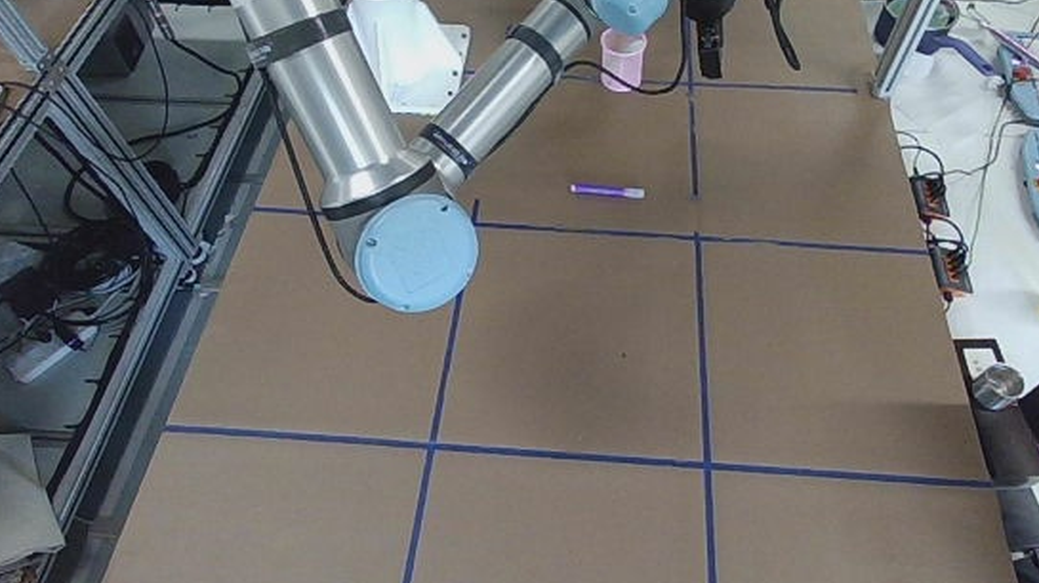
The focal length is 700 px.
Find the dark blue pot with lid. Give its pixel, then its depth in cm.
(937, 37), 162.9 cm
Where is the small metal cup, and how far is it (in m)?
(998, 387), 1.089 m
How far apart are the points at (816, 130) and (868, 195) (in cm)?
17.7
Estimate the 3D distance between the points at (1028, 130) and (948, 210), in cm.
32.6
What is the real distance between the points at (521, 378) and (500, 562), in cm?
26.6
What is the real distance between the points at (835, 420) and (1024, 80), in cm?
102.9
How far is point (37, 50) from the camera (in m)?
1.524
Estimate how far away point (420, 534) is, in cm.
95.5
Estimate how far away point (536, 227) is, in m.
1.248
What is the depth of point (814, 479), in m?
0.997
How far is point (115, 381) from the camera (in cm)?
186.5
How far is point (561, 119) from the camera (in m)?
1.402
